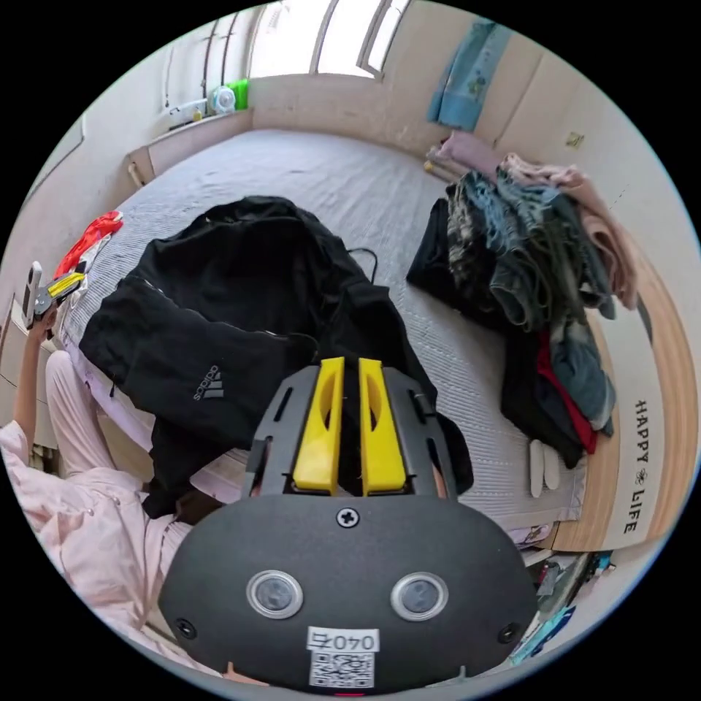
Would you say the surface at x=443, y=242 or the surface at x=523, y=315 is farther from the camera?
surface at x=443, y=242
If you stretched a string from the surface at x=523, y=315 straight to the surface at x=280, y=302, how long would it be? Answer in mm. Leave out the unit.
460
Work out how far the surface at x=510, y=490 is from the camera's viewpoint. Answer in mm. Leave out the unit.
297
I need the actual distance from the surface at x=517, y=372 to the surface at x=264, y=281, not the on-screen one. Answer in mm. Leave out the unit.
569
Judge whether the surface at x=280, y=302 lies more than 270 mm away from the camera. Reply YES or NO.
YES.
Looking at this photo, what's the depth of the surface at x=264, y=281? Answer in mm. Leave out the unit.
366
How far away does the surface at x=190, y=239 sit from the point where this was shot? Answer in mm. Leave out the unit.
319
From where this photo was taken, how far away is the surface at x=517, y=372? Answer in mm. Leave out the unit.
364
